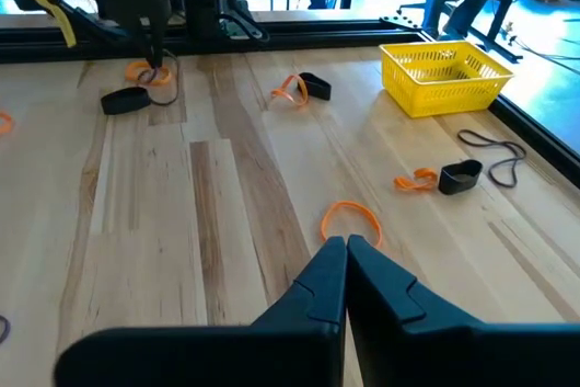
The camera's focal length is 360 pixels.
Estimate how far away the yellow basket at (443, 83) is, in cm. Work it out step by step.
True size ≈ 16.7 cm
Edge pixels: (383, 82), (511, 73)
Apparent size = √((511 − 383)² + (82 − 73)²) = 128 px
Depth = focal length × true size / apparent size = 360 × 16.7 / 128 = 47.0 cm
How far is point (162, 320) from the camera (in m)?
0.249
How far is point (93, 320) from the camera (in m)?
0.245
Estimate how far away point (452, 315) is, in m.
0.061
